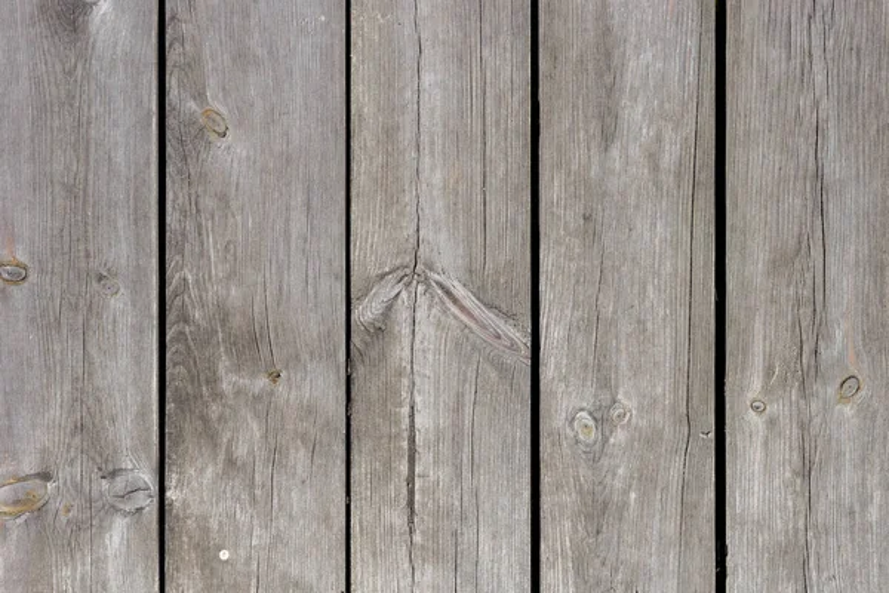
To grasp the wood knot at (128, 489), what opening width is needed in centimetres? Tell me briefly.
=> The width of the wood knot at (128, 489) is 3.9 cm.
